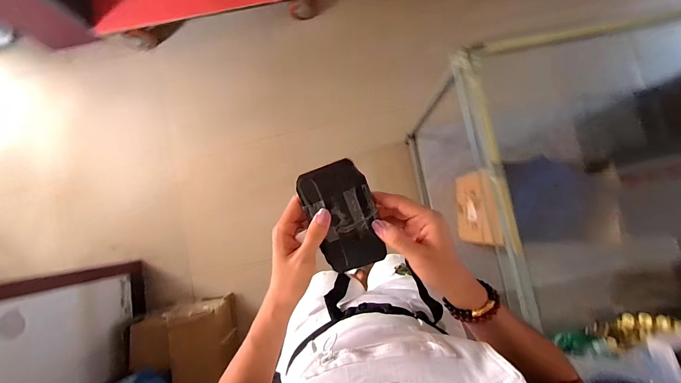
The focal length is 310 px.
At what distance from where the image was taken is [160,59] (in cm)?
165.4

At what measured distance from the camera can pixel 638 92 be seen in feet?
4.829

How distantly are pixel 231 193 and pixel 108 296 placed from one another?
71.1 cm

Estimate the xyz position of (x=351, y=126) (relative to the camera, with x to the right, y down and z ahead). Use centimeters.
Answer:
(7.4, -44.3, 213.5)

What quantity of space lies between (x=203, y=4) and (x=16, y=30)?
2.851 ft

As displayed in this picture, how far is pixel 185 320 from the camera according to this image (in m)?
1.221

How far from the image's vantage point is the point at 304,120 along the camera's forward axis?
2.094m

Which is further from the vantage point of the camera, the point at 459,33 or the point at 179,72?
the point at 459,33

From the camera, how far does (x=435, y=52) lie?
2.068m

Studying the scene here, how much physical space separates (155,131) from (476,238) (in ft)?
5.247

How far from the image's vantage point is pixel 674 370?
1.833 ft

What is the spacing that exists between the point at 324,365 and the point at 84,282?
1.349 meters

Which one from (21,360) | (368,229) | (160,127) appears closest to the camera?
(368,229)

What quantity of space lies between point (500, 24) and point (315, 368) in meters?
2.181

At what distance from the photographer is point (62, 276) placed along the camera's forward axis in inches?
44.37

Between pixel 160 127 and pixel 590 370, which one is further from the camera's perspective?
pixel 160 127

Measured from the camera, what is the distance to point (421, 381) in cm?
27.5

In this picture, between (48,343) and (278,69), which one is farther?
(278,69)

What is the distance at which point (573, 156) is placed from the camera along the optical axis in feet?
5.315

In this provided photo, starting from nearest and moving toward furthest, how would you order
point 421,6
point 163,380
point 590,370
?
point 590,370 < point 163,380 < point 421,6

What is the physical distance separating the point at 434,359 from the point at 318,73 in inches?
81.96

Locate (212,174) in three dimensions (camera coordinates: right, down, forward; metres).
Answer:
(-0.691, -0.094, 1.686)

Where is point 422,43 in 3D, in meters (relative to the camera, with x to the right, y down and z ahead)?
(0.541, -0.974, 2.049)
